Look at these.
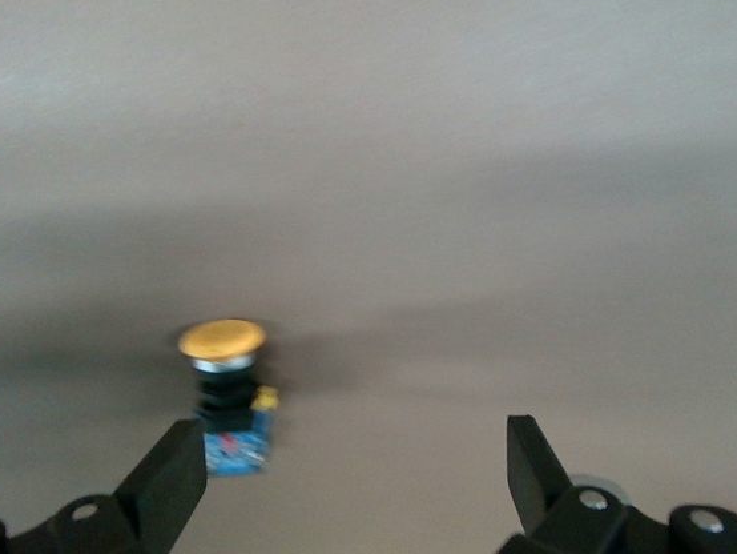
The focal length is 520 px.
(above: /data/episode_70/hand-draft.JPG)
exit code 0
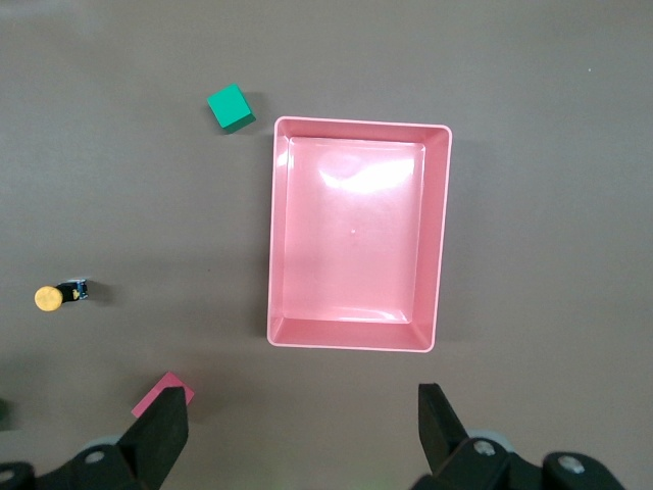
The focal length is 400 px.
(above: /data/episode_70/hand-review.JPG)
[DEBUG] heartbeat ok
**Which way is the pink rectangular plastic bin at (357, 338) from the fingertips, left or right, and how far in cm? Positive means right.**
5.9

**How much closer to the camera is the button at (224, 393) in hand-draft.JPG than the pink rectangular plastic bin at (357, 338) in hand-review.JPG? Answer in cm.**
32.4

